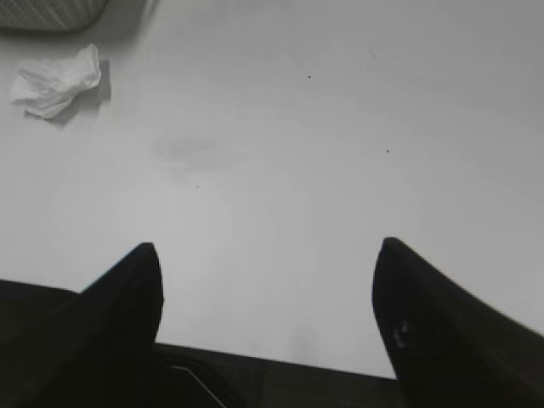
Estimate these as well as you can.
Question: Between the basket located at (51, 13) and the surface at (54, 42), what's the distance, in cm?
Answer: Close to 3.9 centimeters.

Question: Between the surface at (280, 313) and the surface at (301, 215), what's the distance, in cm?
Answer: Close to 7.0 centimeters.

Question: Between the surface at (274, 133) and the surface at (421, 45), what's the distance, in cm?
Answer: Close to 14.4 centimeters.

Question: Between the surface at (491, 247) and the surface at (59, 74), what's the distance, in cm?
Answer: Close to 34.7 centimeters.

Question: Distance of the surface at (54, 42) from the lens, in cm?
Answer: Approximately 35.5 centimeters.

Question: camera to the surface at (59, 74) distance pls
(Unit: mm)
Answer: Somewhere near 331 millimeters.

